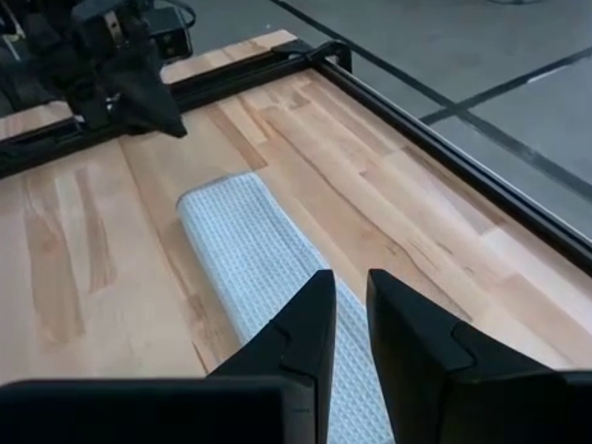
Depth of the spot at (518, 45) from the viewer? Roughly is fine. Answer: about 253cm
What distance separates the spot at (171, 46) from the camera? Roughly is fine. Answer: about 47cm
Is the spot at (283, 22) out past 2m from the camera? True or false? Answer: true
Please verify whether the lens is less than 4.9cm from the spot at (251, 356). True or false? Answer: false
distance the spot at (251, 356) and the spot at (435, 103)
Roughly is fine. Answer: about 234cm
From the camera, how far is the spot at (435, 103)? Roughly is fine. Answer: about 219cm
